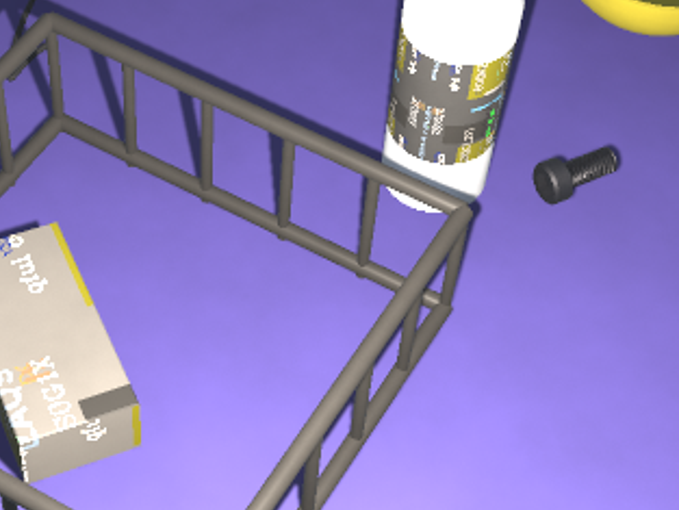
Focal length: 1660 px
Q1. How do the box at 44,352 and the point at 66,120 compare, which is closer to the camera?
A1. box at 44,352

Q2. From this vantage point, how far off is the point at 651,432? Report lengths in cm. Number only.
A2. 84.9

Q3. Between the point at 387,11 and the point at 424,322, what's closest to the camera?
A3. point at 424,322

